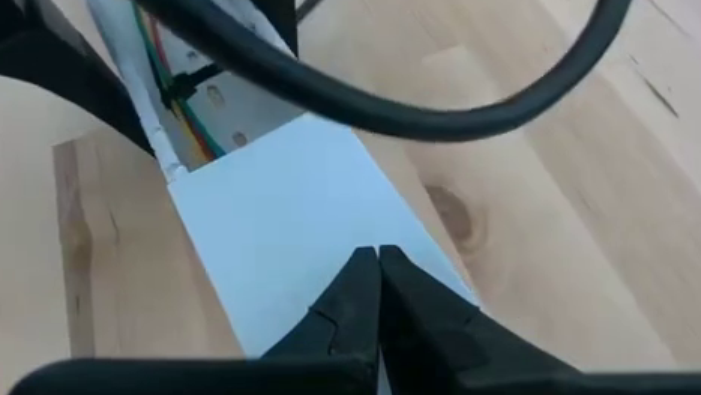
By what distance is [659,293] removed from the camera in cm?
14.8

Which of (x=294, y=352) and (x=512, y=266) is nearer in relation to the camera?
(x=294, y=352)

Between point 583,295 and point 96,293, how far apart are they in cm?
15.1

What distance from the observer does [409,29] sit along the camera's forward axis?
0.627 ft

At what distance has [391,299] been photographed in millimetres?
87

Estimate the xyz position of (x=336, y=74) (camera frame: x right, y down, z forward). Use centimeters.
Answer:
(-0.5, -4.7, 18.3)

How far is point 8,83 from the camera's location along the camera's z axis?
7.39 inches

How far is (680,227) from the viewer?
0.156m

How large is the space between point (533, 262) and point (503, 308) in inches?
0.70

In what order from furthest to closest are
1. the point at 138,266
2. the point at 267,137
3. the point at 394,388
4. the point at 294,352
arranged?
the point at 138,266 → the point at 267,137 → the point at 394,388 → the point at 294,352

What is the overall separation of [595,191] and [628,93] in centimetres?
4.3

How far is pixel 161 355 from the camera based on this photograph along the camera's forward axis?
0.476 feet

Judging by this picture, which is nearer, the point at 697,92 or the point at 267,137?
the point at 267,137

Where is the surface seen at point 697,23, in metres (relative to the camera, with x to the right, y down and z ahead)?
(0.132, -0.067, 0.188)

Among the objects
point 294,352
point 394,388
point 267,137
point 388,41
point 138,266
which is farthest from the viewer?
point 388,41

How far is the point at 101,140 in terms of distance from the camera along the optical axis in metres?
0.175

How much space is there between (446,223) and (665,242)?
0.220ft

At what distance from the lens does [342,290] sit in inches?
3.24

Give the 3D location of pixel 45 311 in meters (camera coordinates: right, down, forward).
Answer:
(-0.097, 0.036, 0.151)

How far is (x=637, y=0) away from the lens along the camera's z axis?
0.633ft

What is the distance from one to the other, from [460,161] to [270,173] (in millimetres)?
69

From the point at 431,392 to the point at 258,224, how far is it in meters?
0.069

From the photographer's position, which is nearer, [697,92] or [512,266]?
[512,266]
